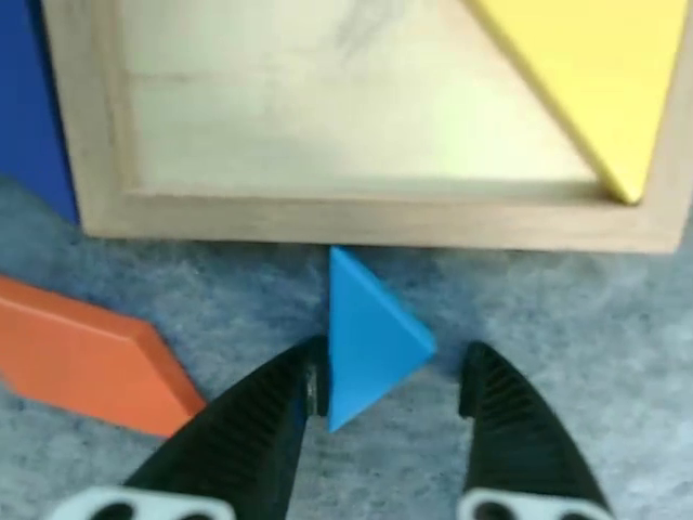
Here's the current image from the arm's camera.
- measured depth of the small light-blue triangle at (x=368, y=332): 10 cm
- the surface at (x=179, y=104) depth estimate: 9 cm
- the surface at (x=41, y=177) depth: 9 cm
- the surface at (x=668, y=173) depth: 9 cm
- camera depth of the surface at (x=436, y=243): 9 cm
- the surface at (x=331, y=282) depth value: 10 cm
